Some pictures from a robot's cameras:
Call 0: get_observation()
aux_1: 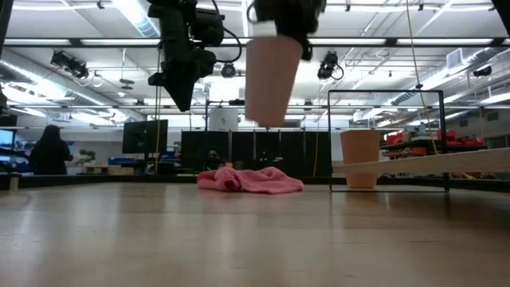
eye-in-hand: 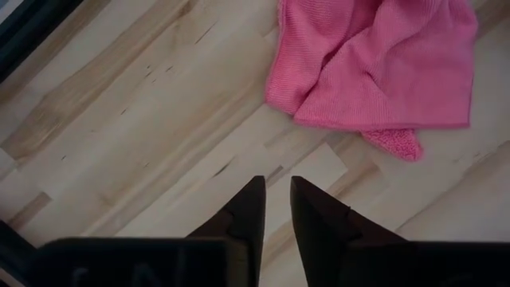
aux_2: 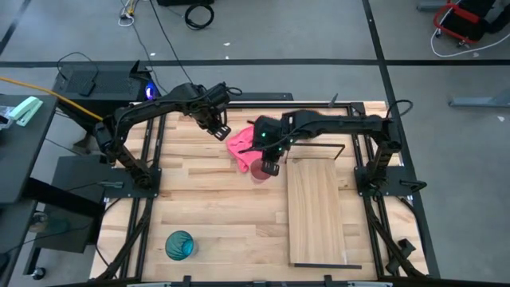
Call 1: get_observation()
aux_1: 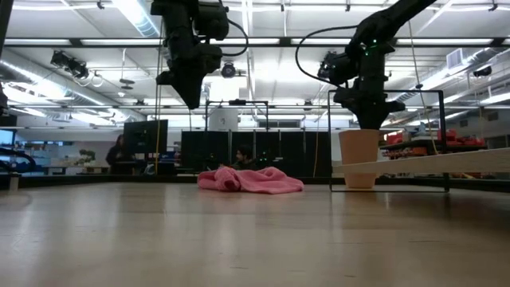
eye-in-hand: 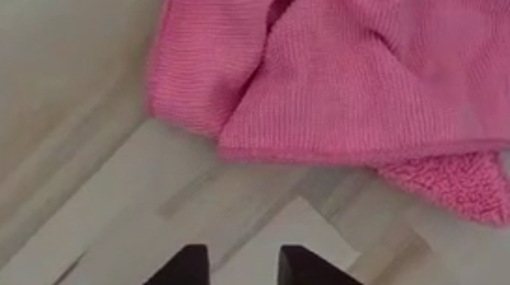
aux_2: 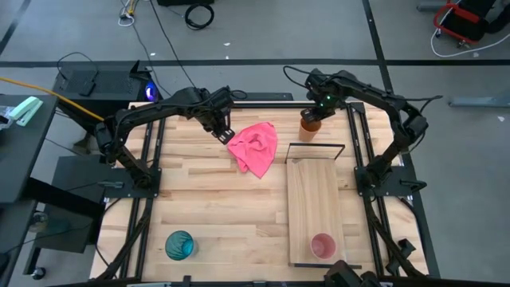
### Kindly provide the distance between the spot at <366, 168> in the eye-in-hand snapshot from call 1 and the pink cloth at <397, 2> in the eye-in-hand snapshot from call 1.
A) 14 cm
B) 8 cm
B

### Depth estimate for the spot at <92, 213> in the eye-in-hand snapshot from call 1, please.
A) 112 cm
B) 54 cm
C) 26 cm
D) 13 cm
C

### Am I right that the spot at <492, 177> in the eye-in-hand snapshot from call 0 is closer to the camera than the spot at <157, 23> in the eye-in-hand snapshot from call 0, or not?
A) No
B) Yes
A

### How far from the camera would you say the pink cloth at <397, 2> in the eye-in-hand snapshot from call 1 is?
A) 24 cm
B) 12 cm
A

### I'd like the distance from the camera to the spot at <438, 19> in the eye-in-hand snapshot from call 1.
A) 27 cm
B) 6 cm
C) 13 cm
A

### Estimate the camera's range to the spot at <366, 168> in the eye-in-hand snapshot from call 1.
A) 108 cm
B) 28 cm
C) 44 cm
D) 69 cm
B

